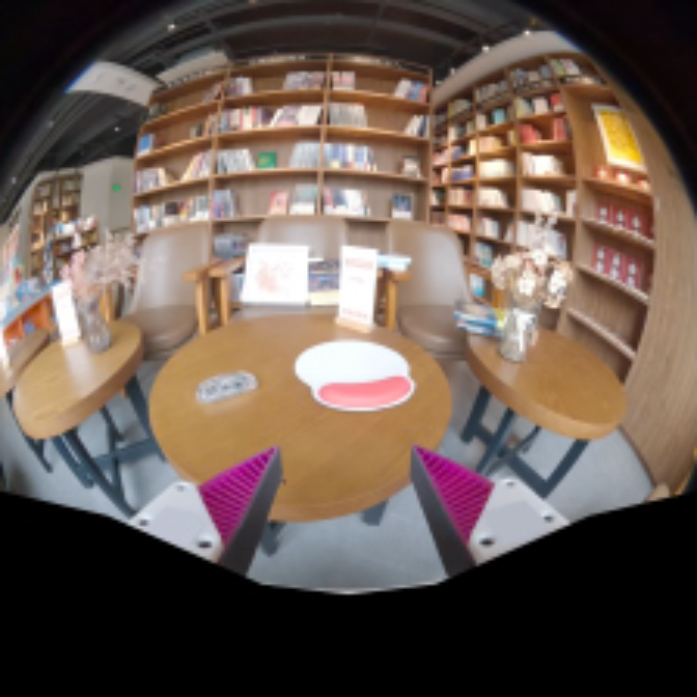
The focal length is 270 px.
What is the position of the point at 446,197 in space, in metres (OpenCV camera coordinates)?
(1.526, -2.341, 3.595)

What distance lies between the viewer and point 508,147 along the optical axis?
5.984 ft

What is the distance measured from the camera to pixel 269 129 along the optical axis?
150.0cm

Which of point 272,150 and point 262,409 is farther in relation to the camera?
point 272,150

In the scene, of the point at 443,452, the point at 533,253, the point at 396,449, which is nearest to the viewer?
the point at 396,449

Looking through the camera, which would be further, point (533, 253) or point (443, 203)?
point (443, 203)

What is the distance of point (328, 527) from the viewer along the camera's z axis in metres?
0.71

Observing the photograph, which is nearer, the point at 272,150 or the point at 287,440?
the point at 287,440

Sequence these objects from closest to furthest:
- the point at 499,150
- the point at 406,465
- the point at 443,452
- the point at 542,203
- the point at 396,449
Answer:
the point at 406,465 < the point at 396,449 < the point at 443,452 < the point at 542,203 < the point at 499,150

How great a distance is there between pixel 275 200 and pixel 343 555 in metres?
2.42

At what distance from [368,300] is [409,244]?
2.587ft

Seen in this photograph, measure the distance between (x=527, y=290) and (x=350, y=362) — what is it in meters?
0.43

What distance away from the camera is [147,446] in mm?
744

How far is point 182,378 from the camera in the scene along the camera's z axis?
0.48m

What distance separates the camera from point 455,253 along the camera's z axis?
4.501ft

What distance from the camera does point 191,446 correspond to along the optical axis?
0.33 meters

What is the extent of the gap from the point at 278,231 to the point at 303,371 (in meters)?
0.97

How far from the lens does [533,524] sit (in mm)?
61

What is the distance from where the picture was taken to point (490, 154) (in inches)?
87.40

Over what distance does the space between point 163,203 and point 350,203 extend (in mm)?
1752

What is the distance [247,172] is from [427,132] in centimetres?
153.7

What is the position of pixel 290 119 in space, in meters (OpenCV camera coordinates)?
(-0.450, -1.768, 1.505)

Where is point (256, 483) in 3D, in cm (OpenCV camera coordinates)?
(-4.3, 6.3, 10.9)
